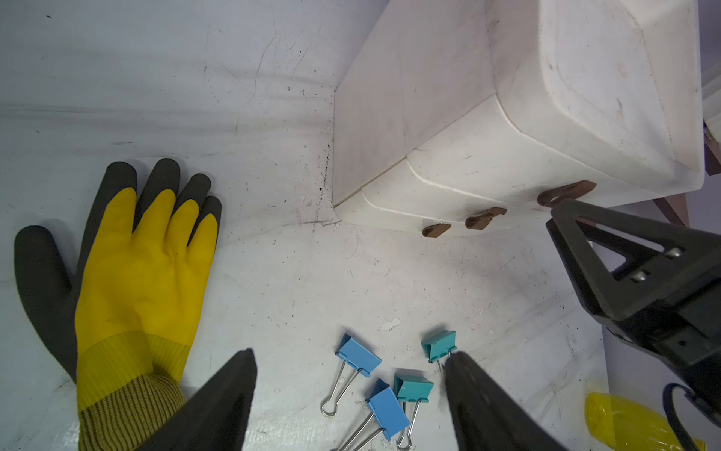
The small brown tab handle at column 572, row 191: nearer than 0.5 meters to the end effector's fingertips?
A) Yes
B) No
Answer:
A)
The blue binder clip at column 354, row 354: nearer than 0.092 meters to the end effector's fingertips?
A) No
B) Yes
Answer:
A)
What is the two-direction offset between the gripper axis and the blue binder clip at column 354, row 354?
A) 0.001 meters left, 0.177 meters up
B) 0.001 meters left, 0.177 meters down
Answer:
B)
